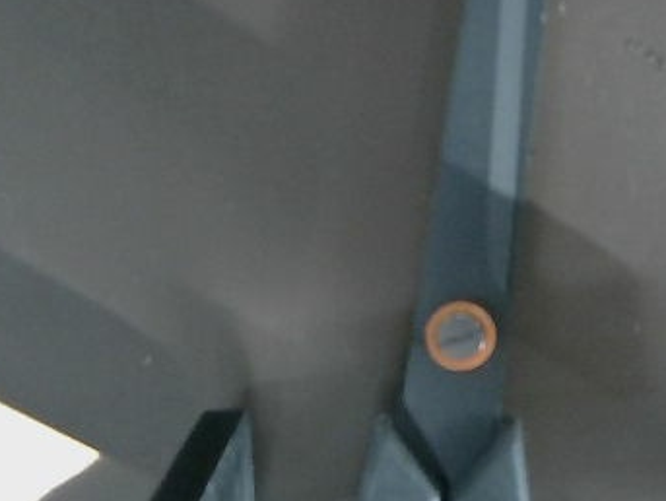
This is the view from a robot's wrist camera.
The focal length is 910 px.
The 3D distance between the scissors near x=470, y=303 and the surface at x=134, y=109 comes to 5.8 centimeters.
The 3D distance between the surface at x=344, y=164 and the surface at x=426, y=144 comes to 1.3 centimeters.
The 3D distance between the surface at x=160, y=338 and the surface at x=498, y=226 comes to 5.5 centimeters.
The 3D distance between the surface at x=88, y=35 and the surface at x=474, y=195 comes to 6.1 centimeters.
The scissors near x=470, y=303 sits 13.7 centimeters from the camera.
